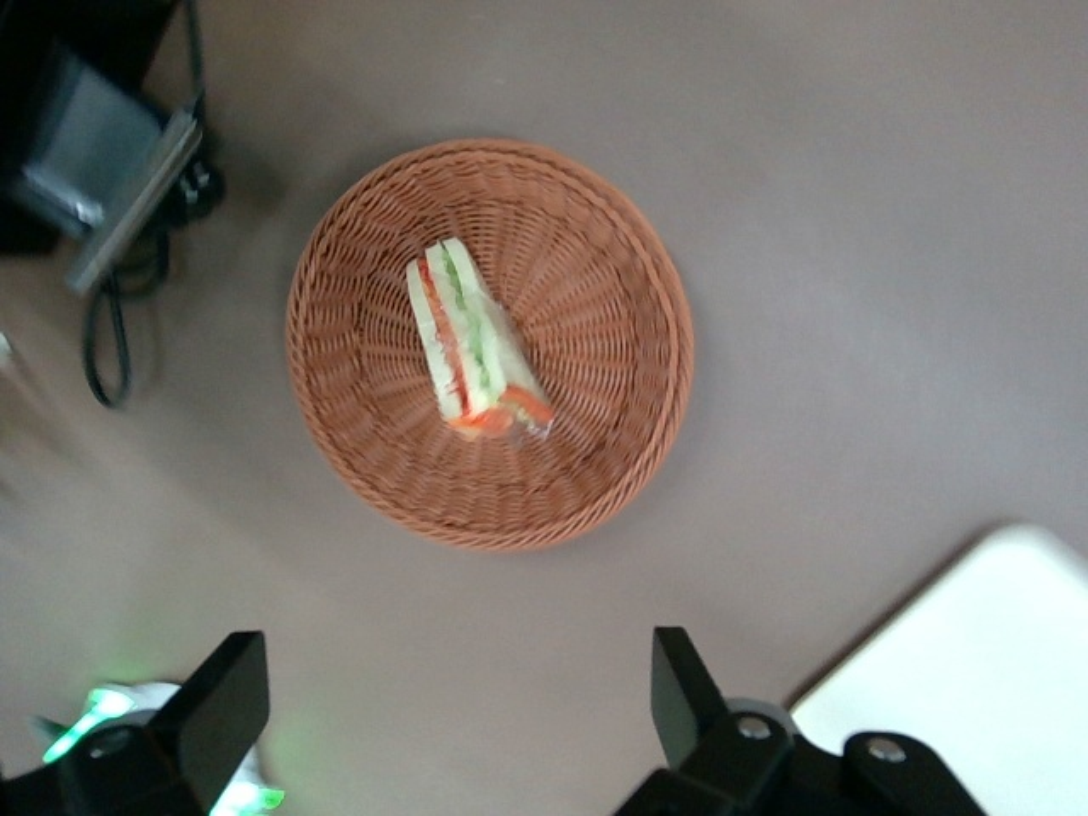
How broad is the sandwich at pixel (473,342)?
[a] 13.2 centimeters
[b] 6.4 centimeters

[b]

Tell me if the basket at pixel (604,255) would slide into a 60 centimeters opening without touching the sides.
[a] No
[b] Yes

[b]

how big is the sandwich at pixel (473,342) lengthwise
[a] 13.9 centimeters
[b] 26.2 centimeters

[a]

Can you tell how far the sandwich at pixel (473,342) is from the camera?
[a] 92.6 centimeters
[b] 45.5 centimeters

[b]

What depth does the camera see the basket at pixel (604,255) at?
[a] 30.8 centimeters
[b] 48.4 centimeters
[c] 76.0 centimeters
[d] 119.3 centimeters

[b]

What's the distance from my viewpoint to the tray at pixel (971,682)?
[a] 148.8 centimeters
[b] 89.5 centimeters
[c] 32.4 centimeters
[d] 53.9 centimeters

[d]

